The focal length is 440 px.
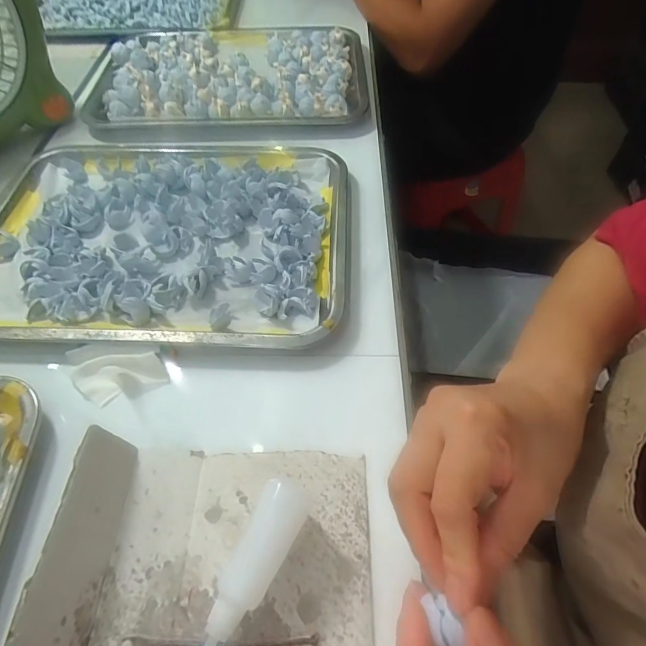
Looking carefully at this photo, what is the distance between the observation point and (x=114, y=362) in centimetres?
34.4

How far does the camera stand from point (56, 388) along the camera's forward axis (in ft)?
1.102

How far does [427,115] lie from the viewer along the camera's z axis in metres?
0.911

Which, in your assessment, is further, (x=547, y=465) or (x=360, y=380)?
(x=360, y=380)

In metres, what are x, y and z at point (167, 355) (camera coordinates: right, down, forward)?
(-0.121, 0.025, 0.347)

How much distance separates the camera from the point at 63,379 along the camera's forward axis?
0.340 meters

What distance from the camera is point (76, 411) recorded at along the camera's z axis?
328 mm

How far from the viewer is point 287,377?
1.132ft

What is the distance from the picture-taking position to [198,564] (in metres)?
0.266

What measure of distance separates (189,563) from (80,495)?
0.247 ft

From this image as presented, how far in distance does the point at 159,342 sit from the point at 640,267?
34.5cm

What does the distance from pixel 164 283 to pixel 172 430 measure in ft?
0.426

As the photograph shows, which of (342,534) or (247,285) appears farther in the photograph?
(247,285)

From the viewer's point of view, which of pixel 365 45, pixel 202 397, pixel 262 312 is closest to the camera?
pixel 202 397

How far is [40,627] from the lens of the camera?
0.217 meters

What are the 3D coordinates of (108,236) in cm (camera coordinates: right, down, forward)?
(-20.1, -8.1, 41.6)

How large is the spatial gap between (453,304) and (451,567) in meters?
0.672

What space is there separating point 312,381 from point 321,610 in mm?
150

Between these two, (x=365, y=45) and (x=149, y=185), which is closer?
(x=149, y=185)

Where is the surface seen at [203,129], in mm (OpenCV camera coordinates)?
(-140, -225, 518)

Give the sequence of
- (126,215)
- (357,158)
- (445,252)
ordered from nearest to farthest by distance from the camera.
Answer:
(126,215) → (357,158) → (445,252)

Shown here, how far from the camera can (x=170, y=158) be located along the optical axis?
0.473m
